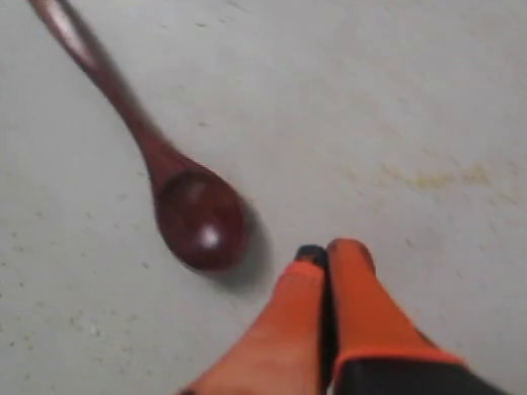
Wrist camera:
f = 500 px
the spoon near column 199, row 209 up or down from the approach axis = down
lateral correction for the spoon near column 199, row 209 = left
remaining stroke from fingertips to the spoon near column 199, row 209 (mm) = 101
